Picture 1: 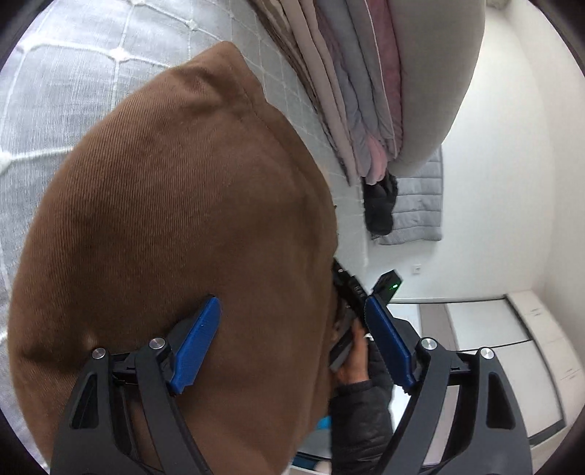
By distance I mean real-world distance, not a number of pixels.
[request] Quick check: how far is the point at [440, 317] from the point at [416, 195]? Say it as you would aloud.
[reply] One hundred eighteen centimetres
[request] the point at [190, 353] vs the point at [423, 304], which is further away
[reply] The point at [423, 304]
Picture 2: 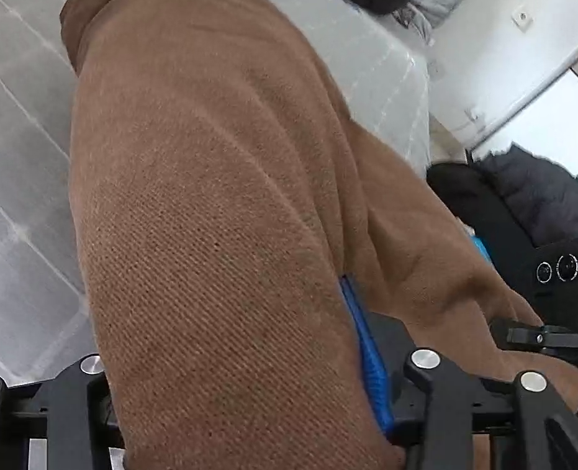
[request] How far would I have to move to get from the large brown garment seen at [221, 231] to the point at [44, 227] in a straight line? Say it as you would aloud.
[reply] Twenty-three centimetres
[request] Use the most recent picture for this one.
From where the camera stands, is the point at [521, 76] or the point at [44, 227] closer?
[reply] The point at [44, 227]
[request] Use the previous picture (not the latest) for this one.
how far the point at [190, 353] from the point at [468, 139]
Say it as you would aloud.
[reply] Two hundred thirty-seven centimetres
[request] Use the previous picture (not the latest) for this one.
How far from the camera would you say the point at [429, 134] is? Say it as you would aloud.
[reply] Fifty-five centimetres
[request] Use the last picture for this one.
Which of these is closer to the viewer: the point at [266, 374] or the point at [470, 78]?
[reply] The point at [266, 374]
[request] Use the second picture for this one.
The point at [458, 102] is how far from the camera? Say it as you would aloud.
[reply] One hundred ninety centimetres
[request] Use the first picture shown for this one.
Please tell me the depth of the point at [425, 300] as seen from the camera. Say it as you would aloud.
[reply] Two hundred two centimetres
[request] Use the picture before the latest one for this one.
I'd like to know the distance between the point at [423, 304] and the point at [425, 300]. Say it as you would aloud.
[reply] Five centimetres
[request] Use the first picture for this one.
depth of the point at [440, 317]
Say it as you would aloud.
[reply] One hundred seventy-one centimetres
